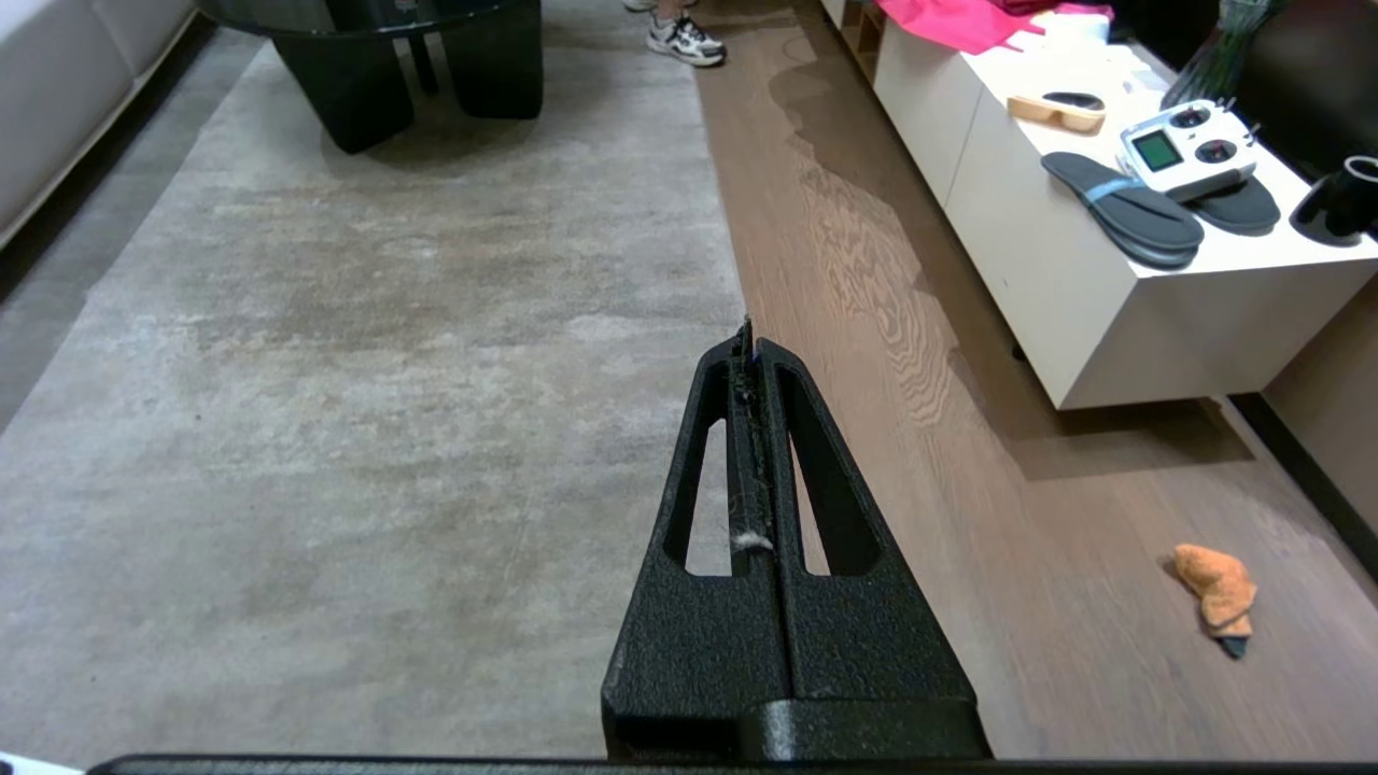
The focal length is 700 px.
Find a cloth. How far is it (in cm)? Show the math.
Location: (1215, 580)
Opposite edges: (1198, 601), (1249, 574)
Apparent size = √((1249 − 1198)² + (601 − 574)²) = 58 px
Real size ≈ 8.1 cm
Depth = focal length × real size ÷ apparent size = 700 × 8.1 ÷ 58 = 97.8 cm
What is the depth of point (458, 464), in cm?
122.3
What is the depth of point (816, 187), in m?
1.754
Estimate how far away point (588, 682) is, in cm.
98.8
